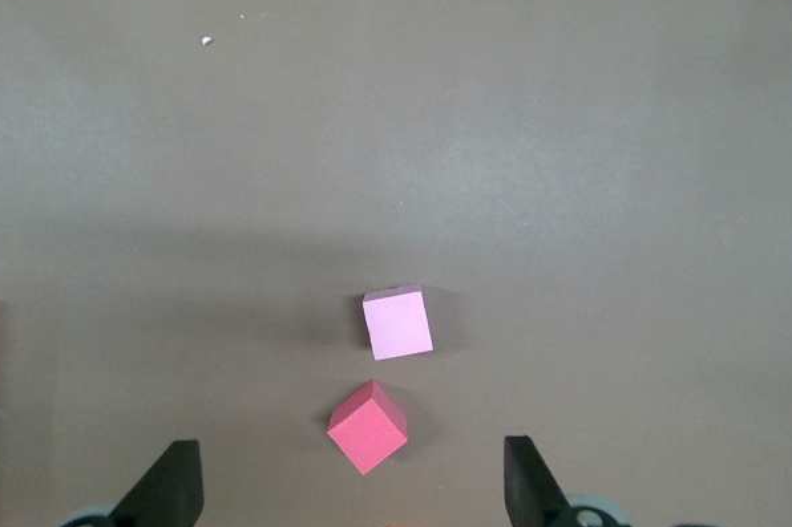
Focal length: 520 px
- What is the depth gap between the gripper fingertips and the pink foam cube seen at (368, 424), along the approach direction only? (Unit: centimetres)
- Approximately 33.9 cm.
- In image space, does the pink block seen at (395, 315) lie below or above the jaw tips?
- Above.
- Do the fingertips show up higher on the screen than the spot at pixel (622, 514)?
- Yes.
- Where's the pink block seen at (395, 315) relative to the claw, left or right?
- Right.
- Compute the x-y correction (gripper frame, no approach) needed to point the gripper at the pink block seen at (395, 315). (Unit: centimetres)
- 2.1 cm right; 3.8 cm down.
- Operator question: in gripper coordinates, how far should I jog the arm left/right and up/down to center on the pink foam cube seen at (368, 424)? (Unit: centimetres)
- 0.6 cm left; 14.9 cm down.
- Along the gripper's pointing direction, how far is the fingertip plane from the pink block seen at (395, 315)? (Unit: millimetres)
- Approximately 344 mm.
